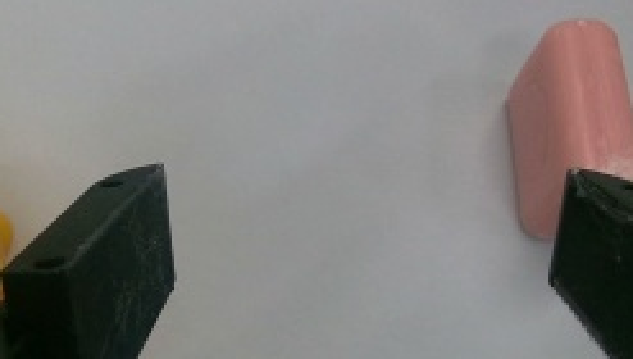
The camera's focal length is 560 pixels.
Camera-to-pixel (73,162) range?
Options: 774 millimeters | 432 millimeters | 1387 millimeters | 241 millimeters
241 millimeters

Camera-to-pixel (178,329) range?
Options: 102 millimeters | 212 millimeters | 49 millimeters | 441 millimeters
212 millimeters

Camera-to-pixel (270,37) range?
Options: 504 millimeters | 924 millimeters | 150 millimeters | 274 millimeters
274 millimeters

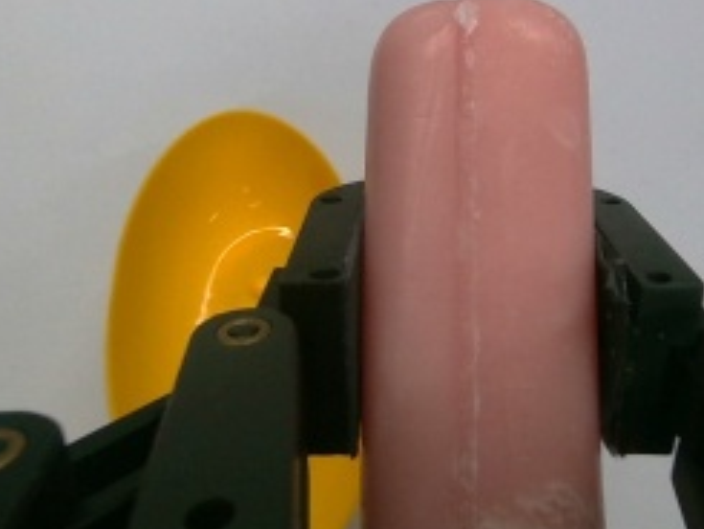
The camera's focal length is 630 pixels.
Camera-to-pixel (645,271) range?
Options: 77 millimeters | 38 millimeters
77 millimeters

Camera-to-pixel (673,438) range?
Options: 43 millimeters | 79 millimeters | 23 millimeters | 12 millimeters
79 millimeters

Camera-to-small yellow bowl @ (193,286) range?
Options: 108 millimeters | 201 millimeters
201 millimeters

